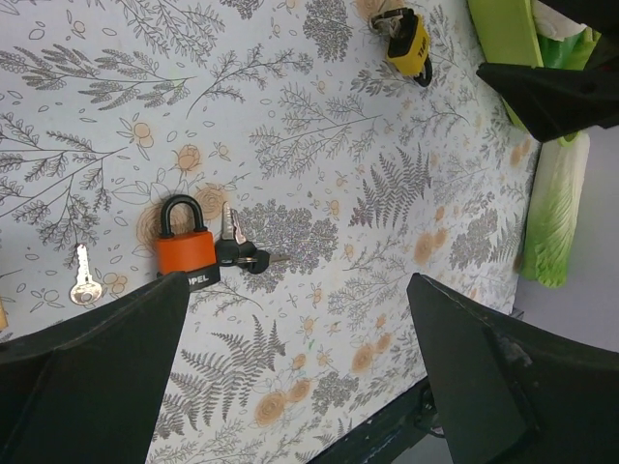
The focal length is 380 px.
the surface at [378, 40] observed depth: 38.1 cm
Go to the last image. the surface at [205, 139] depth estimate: 29.0 cm
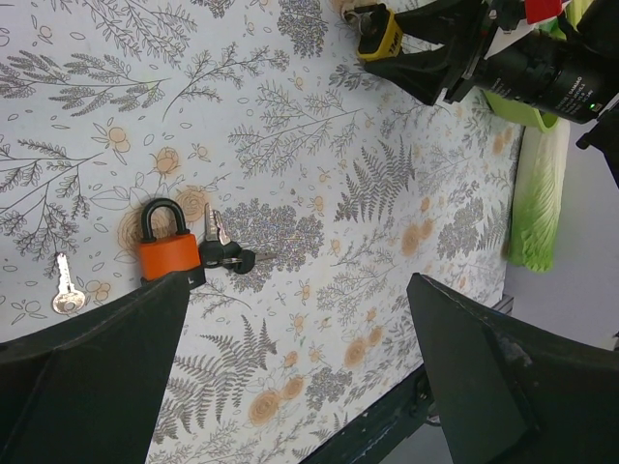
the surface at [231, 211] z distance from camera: 32.8 cm
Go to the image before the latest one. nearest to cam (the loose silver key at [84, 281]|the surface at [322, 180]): The loose silver key at [84, 281]
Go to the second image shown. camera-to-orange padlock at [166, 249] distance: 27.4 cm
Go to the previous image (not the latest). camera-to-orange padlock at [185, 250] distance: 27.7 cm
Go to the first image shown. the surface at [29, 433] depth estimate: 6.5 cm
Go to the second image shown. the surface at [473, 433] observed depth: 9.4 cm
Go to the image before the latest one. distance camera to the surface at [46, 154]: 22.8 cm
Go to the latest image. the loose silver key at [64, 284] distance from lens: 25.3 cm
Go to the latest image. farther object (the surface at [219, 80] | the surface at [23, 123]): The surface at [219, 80]
